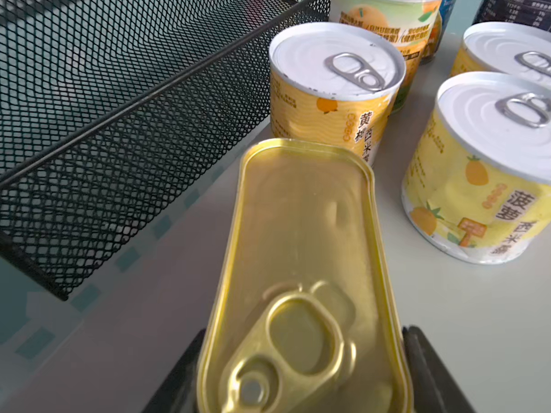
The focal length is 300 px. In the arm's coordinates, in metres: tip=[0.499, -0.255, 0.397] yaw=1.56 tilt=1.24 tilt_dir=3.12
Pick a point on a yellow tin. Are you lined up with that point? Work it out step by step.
Yellow tin: at (303, 379)
Where the gripper would land, going straight down: (305, 349)
Offset right in the image ~ -0.002 m
Offset up in the image ~ -0.011 m
Image right, in the arm's axes = (cos(yaw), sin(yaw)) = (cos(1.56), sin(1.56)) = (0.011, 1.000)
Image up, in the arm's axes = (-sin(yaw), cos(yaw)) = (-1.000, 0.011)
Move = offset right * image right + offset up * image up = -0.002 * (0.011, 1.000) + (-0.011) * (-1.000, 0.011) = (0.011, -0.002) m
Goal = tip + move = (0.499, -0.255) + (0.011, -0.002) = (0.510, -0.257) m
Length of the move = sqrt(0.011**2 + (-0.002)**2) = 0.011 m
Lined up (within 0.02 m)? 0.011 < 0.02, so yes
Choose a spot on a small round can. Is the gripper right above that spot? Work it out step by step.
Small round can: at (512, 152)
Where the gripper would land, going straight down: (305, 349)
Offset right in the image ~ 0.083 m
Offset up in the image ~ 0.063 m
Image right, in the arm's axes = (cos(yaw), sin(yaw)) = (cos(1.56), sin(1.56)) = (0.011, 1.000)
Image up, in the arm's axes = (-sin(yaw), cos(yaw)) = (-1.000, 0.011)
Move = offset right * image right + offset up * image up = 0.083 * (0.011, 1.000) + 0.063 * (-1.000, 0.011) = (-0.062, 0.084) m
Goal = tip + move = (0.499, -0.255) + (-0.062, 0.084) = (0.437, -0.171) m
Length of the move = sqrt((-0.062)**2 + 0.084**2) = 0.104 m
Lined up (within 0.02 m)? 0.104 >= 0.02, so no
